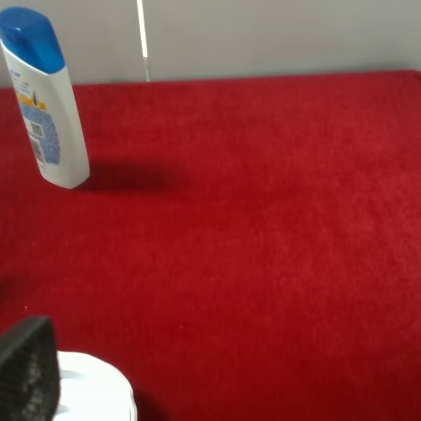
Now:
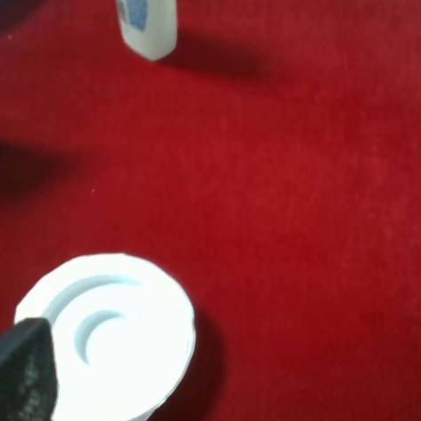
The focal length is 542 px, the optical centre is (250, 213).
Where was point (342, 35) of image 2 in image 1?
[232, 143]
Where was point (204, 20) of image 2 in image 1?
[112, 150]
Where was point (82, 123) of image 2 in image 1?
[10, 252]
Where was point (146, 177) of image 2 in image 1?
[76, 286]
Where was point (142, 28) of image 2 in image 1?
[57, 163]
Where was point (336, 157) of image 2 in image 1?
[244, 237]
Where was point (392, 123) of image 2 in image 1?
[287, 202]
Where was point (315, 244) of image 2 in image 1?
[238, 313]
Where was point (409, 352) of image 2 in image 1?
[338, 389]
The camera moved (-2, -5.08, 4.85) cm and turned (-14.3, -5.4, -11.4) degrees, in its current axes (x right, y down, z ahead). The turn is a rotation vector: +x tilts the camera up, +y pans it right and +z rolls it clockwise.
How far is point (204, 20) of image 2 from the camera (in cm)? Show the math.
Match in image 1: (112, 150)
Lens distortion: small
Corrected for the turn = (112, 150) rotated by (14.3, 5.4, 11.4) degrees = (187, -14)
Shift in y = -14 − 20 = -34 px
Pixels from centre = -14 − 213 = -227 px
Depth = (focal length × move down − pixels from centre × move ahead) / shift = (542 × (-5.08) − (-227) × 4.85) / (-34) = (-2753.36 − (-1100.95)) / (-34) = -1652.41 / (-34) = 48.6 cm
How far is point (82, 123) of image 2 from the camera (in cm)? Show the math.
Match in image 1: (10, 252)
Lens distortion: small
Corrected for the turn = (10, 252) rotated by (14.3, 5.4, 11.4) degrees = (74, 74)
Shift in y = 74 − 123 = -49 px
Pixels from centre = 74 − 213 = -139 px
Depth = (focal length × move down − pixels from centre × move ahead) / shift = (542 × (-5.08) − (-139) × 4.85) / (-49) = (-2753.36 − (-674.15)) / (-49) = -2079.21 / (-49) = 42.4 cm
